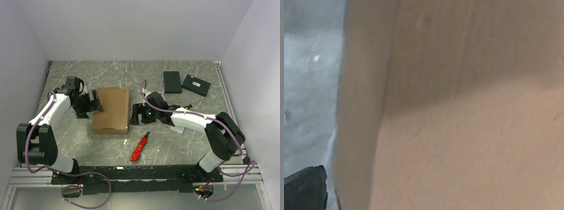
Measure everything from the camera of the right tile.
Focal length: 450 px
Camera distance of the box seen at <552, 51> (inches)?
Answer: 6.4
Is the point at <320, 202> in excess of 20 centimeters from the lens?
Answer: no
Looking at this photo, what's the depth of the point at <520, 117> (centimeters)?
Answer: 17.5
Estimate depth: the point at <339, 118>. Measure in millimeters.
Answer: 223
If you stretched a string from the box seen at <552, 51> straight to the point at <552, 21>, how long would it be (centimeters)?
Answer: 1.2
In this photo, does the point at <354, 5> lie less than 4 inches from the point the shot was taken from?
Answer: no
